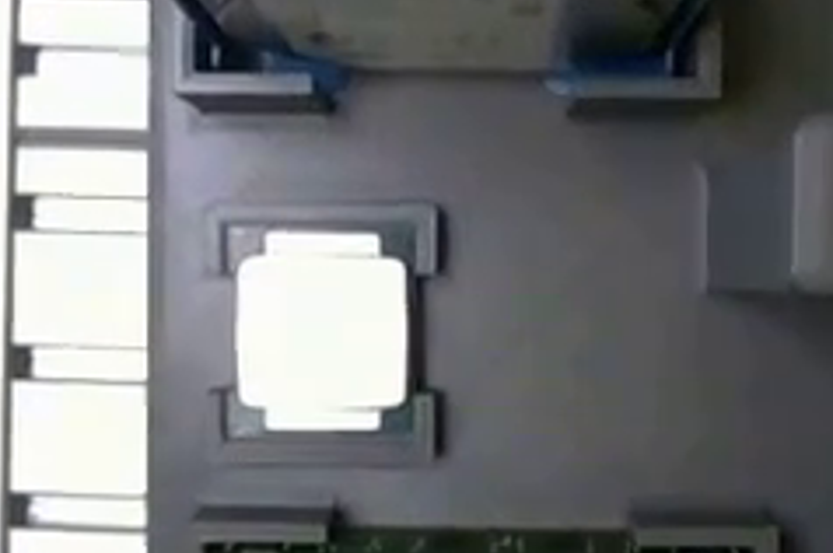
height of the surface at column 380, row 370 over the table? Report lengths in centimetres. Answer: 2.2 centimeters
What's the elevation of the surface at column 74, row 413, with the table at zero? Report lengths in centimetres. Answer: 0.0 centimeters
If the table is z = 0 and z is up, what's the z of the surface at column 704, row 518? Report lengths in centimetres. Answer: 1.6 centimeters
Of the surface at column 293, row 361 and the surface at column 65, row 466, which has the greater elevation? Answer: the surface at column 293, row 361
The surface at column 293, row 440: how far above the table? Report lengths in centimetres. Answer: 1.9 centimeters
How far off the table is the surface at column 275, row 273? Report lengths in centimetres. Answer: 2.3 centimeters
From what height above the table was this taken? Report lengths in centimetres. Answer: 36.3 centimeters
